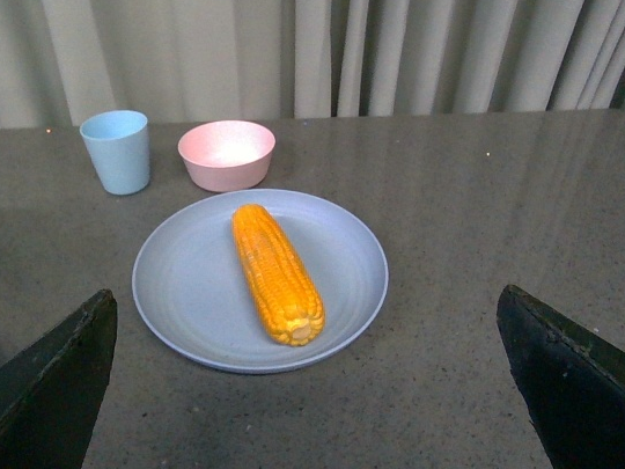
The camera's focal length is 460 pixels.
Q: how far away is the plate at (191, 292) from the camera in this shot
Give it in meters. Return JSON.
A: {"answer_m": 0.411}
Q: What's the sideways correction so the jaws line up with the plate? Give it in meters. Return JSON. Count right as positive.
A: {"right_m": -0.077}
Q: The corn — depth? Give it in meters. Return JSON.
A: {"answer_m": 0.350}
